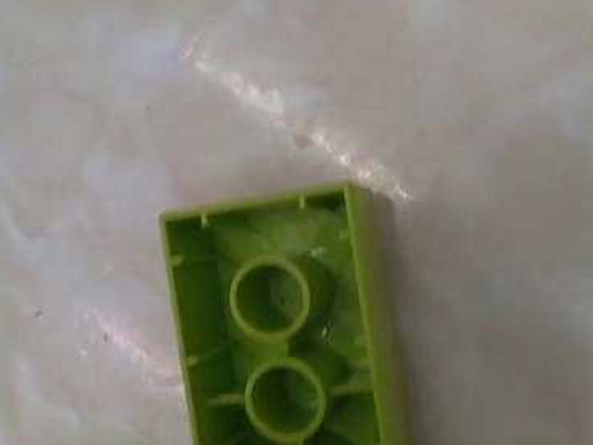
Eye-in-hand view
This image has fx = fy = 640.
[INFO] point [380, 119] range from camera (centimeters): 11.6
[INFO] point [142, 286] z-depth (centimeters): 12.9
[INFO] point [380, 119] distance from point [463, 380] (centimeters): 4.9
